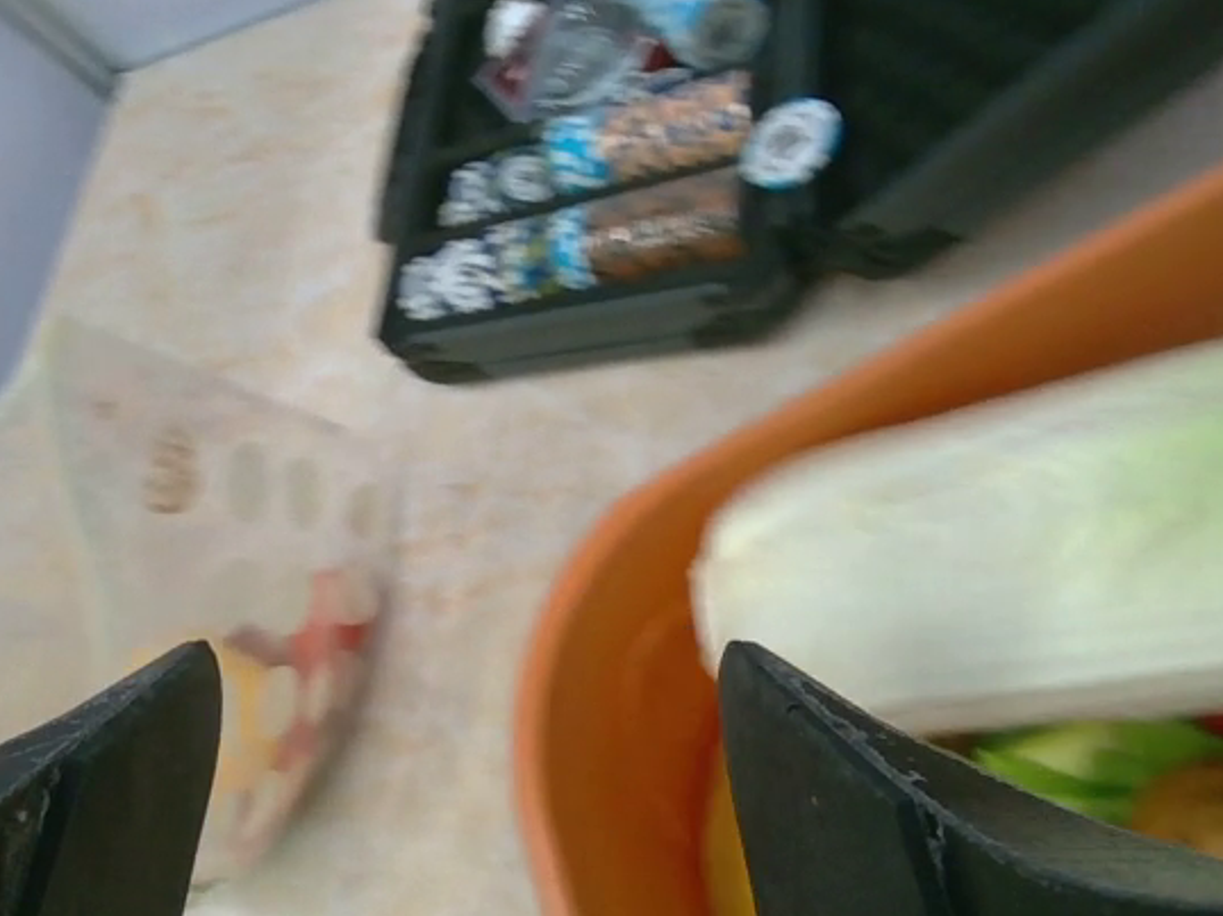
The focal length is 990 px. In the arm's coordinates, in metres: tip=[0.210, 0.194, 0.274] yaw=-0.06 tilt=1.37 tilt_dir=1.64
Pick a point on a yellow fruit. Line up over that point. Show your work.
Yellow fruit: pixel (719, 867)
Spot straight below the gripper: (862, 869)
Offset right in the image ≈ -0.023 m
Offset up in the image ≈ -0.007 m
Image right, in the arm's axes = (cos(yaw), sin(yaw)) = (cos(-0.06), sin(-0.06)) = (0.998, -0.060)
Image up, in the arm's axes = (-sin(yaw), cos(yaw)) = (0.060, 0.998)
Move = offset right * image right + offset up * image up = -0.023 * (0.998, -0.060) + (-0.007) * (0.060, 0.998) = (-0.023, -0.006) m
Goal = tip + move = (0.210, 0.194) + (-0.023, -0.006) = (0.187, 0.188) m
Length of the move = sqrt((-0.023)^2 + (-0.006)^2) = 0.024 m
Lined up already (within 0.02 m)? 0.024 >= 0.02, so no
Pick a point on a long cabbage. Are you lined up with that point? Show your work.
Long cabbage: pixel (1149, 542)
Spot straight below the gripper: (862, 869)
Offset right in the image ≈ 0.097 m
Offset up in the image ≈ 0.034 m
Image right, in the arm's axes = (cos(yaw), sin(yaw)) = (cos(-0.06), sin(-0.06)) = (0.998, -0.060)
Image up, in the arm's axes = (-sin(yaw), cos(yaw)) = (0.060, 0.998)
Move = offset right * image right + offset up * image up = 0.097 * (0.998, -0.060) + 0.034 * (0.060, 0.998) = (0.099, 0.028) m
Goal = tip + move = (0.210, 0.194) + (0.099, 0.028) = (0.309, 0.222) m
Length of the move = sqrt(0.099^2 + 0.028^2) = 0.103 m
Lined up (within 0.02 m)? 0.103 >= 0.02, so no
